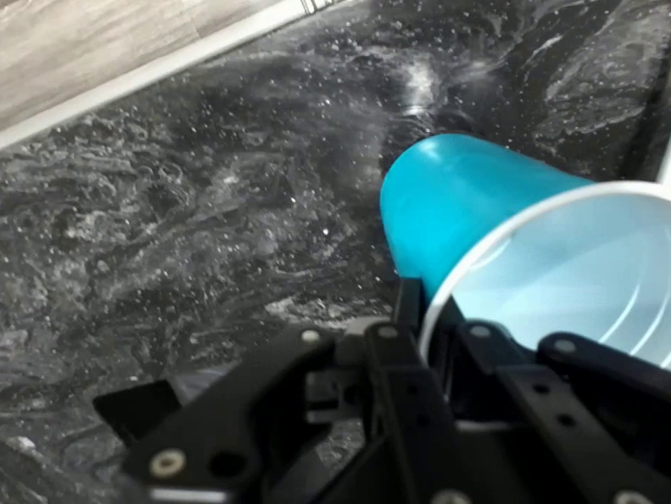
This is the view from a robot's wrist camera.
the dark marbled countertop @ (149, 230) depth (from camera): 29.7 cm.
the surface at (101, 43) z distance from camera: 24.5 cm.
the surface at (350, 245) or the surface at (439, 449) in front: The surface at (439, 449).
